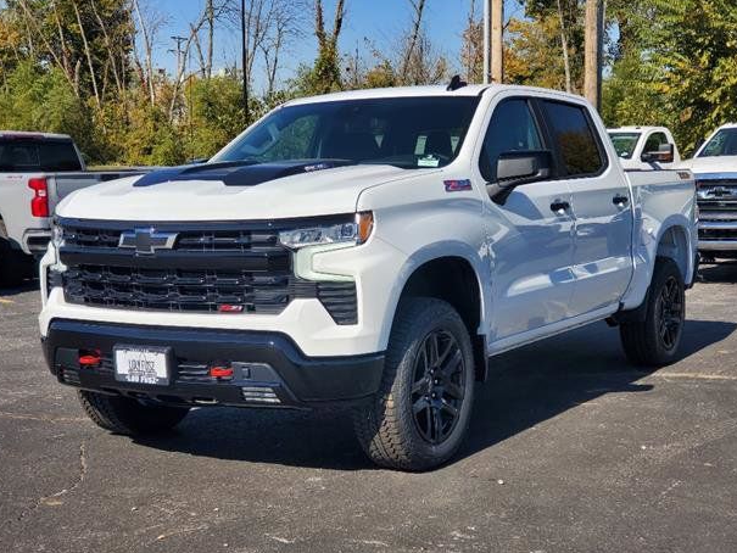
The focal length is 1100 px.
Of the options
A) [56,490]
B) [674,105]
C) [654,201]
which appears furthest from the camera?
[674,105]

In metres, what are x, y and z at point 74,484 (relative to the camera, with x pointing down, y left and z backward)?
(1.01, 1.43, -5.33)

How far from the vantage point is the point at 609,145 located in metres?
7.42

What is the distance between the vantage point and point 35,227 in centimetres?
1324

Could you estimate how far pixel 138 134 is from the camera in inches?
1480

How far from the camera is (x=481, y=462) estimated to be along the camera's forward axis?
550cm

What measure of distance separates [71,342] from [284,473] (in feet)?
3.98

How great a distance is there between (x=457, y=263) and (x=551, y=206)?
3.41 feet

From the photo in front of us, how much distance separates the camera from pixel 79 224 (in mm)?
5257

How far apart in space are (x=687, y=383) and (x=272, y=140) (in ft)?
10.6

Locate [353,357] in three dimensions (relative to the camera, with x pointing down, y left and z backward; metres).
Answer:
(0.35, 0.06, -4.75)

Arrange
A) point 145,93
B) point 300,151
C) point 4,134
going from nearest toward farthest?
point 300,151, point 4,134, point 145,93

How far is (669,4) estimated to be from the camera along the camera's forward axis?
67.5 ft

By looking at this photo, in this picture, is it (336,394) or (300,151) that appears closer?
(336,394)

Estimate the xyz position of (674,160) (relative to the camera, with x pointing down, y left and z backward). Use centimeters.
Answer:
(-188, -495, -1774)

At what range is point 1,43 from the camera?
51.3 metres

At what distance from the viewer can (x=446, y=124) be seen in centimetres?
602

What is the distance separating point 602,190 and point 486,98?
1.23 meters

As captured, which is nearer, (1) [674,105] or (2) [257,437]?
(2) [257,437]

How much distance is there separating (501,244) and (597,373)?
2442mm

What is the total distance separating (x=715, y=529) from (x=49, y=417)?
162 inches

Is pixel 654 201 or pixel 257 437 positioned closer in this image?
pixel 257 437

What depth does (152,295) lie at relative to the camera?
503cm
